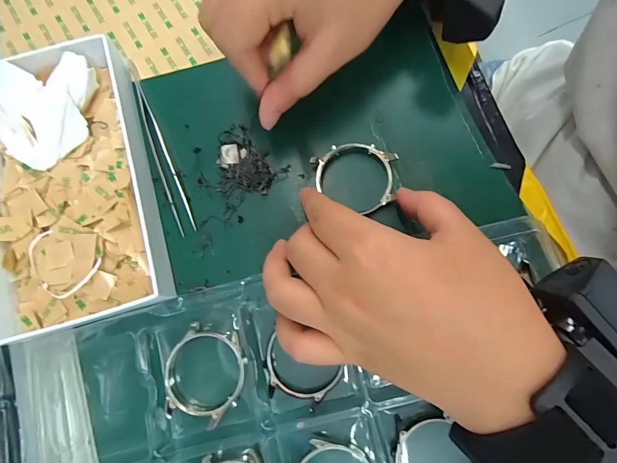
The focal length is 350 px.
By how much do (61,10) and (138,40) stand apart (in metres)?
0.068

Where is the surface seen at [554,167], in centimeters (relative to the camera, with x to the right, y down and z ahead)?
(20.8, -5.4, 28.6)

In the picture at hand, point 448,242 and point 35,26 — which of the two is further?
point 35,26

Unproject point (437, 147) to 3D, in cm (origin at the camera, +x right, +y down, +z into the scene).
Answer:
(8.4, -5.4, 22.3)

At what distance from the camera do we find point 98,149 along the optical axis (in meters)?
0.234

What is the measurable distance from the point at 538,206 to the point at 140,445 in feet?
0.900

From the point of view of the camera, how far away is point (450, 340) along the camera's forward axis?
0.133 meters

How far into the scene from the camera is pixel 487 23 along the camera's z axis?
190 mm

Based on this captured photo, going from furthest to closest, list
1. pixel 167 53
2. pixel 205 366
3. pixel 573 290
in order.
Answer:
1. pixel 167 53
2. pixel 205 366
3. pixel 573 290

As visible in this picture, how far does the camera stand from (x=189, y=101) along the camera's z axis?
0.247 metres

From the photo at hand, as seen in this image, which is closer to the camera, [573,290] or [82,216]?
[573,290]

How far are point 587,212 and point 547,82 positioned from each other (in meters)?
0.143

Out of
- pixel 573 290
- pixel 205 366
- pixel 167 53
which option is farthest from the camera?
pixel 167 53

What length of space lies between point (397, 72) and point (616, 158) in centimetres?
17.1

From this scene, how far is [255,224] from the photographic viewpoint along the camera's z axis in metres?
0.227

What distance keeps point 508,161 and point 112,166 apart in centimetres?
25.1

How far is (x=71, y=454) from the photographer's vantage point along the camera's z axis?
0.209m

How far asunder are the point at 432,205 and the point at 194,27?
0.689 ft

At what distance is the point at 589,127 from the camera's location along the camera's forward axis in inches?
10.39

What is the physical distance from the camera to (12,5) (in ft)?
0.890

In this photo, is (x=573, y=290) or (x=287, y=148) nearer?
(x=573, y=290)

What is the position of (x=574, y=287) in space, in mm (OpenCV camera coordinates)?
(118, 25, 150)

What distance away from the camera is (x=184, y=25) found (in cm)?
25.5
